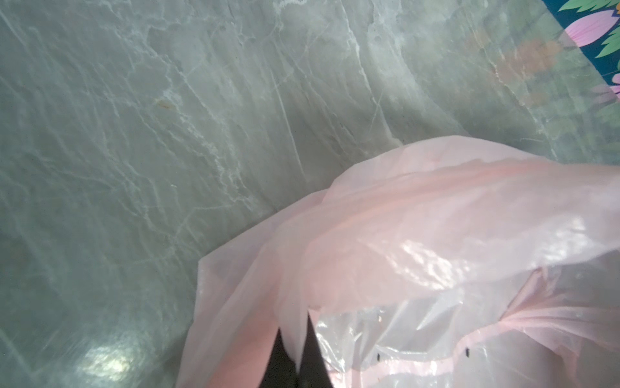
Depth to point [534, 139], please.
22.4 centimetres or so.
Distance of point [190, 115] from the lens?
That's 11.7 centimetres.
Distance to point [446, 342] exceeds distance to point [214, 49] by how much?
Estimated 2.8 centimetres.
